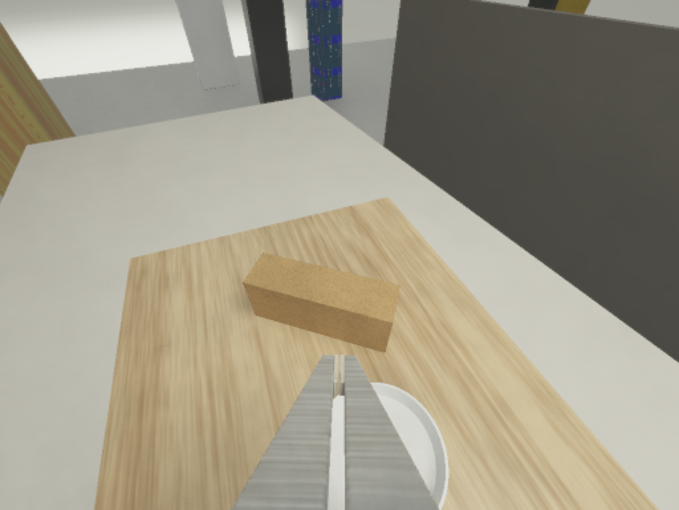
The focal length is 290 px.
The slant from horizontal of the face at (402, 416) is 1 deg.
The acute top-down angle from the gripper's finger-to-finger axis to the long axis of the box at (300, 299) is 16 deg.
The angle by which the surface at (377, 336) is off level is 90 deg.
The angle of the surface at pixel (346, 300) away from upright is 89 deg.
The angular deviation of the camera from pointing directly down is 44 deg.
